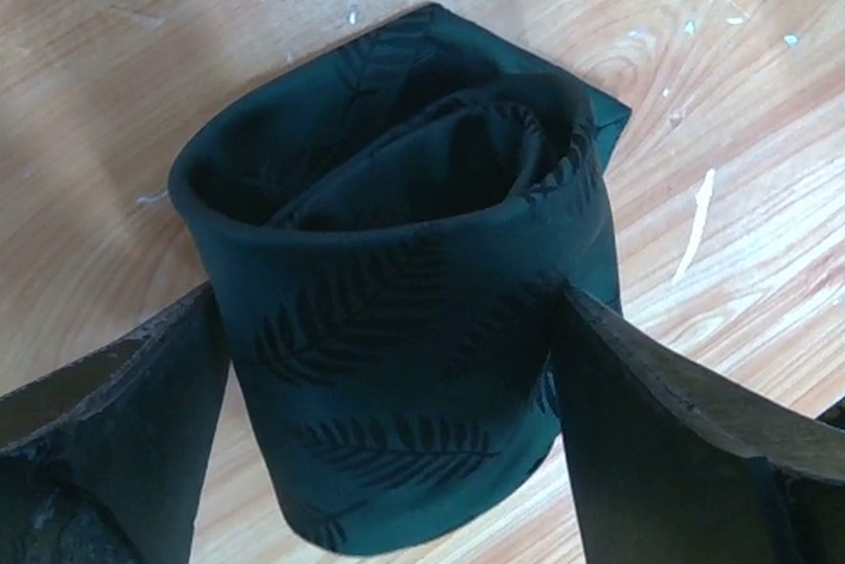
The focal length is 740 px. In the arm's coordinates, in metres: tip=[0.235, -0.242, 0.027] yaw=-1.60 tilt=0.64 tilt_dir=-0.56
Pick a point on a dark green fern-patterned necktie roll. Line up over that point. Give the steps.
Dark green fern-patterned necktie roll: pixel (390, 200)
Where the gripper would land: (389, 297)
Error right in the image ≈ -0.002 m
Error up in the image ≈ 0.022 m
Image right, in the arm's axes = (cos(yaw), sin(yaw)) = (cos(-1.60), sin(-1.60)) = (-0.029, -1.000)
Image up, in the arm's axes = (-sin(yaw), cos(yaw)) = (1.000, -0.029)
Move = error right × image right + error up × image up = -0.002 × (-0.029, -1.000) + 0.022 × (1.000, -0.029) = (0.022, 0.001) m
Goal = tip + move = (0.235, -0.242) + (0.022, 0.001) = (0.257, -0.241) m
Distance to move = √(0.022² + 0.001²) = 0.022 m
Lined up before moving (within 0.02 m)? 0.022 ≥ 0.02, so no
